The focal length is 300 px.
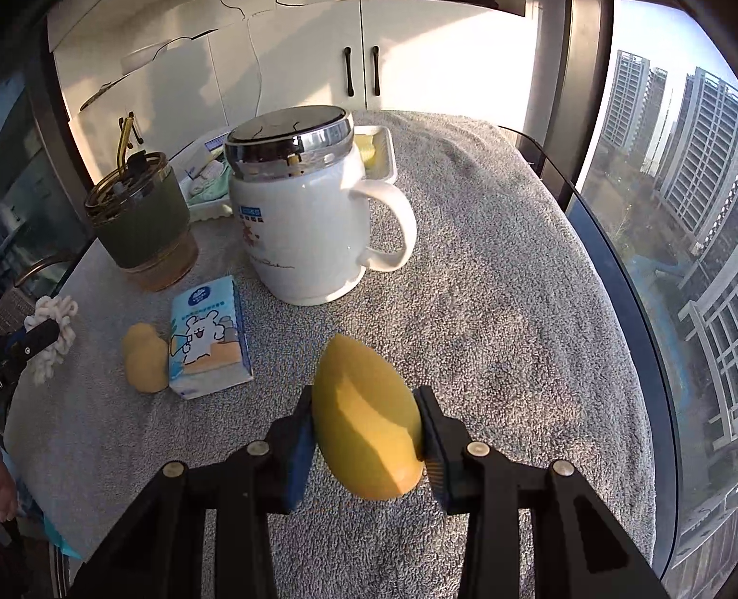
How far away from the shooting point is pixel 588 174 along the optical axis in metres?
0.552

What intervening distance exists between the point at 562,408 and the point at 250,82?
849 mm

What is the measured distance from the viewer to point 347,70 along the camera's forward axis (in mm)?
523

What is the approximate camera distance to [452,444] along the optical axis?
0.079 meters

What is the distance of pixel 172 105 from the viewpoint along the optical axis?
22.46 inches

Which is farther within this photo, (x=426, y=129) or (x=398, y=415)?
(x=426, y=129)

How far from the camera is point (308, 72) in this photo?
0.536 metres

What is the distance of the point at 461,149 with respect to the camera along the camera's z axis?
0.374m

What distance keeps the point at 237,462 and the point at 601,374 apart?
22.7 centimetres

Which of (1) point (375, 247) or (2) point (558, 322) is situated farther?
(1) point (375, 247)

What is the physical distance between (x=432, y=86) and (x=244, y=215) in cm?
63.6

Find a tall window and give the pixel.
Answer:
(678, 188)

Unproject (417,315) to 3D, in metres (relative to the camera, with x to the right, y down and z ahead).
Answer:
(0.033, 0.011, 0.199)

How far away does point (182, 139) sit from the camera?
667 millimetres

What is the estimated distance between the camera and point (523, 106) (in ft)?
1.759

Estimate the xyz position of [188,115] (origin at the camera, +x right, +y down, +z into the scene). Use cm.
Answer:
(-51.0, -54.1, 60.6)

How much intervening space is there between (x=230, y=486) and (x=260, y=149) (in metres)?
0.141

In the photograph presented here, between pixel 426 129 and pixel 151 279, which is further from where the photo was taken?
pixel 426 129
